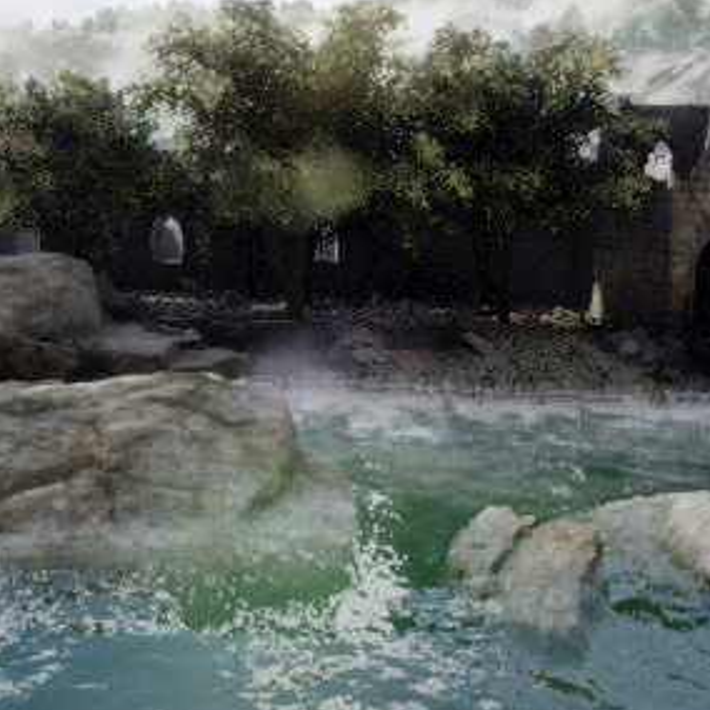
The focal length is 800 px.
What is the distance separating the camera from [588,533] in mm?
13039

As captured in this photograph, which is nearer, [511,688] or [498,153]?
[511,688]

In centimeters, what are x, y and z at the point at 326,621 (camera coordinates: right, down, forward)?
(-48, 397, 1268)

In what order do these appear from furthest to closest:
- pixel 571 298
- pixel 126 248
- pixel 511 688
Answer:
1. pixel 571 298
2. pixel 126 248
3. pixel 511 688

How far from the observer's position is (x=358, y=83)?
25189mm

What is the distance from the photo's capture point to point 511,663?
12.3 metres

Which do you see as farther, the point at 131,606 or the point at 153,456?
the point at 153,456

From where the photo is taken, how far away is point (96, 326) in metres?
24.2

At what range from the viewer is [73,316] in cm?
2345

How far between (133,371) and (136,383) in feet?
25.0

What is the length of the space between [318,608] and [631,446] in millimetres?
13808

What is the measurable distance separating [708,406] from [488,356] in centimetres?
731

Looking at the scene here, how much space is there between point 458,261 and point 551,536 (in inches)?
1279

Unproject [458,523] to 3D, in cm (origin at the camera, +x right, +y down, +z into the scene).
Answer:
(187, 304, 1539)

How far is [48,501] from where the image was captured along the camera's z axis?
40.6 ft

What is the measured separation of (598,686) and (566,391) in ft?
52.5

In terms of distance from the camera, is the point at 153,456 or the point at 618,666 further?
the point at 153,456

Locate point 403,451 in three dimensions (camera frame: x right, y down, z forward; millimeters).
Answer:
(1244, 2463, 21960)

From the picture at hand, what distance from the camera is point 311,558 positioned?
43.7 feet

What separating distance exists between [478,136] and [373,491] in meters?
16.1

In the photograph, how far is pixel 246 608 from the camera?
12777 mm

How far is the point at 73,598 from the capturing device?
39.5 feet

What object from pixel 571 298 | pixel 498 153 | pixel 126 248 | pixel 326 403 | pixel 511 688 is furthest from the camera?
pixel 571 298
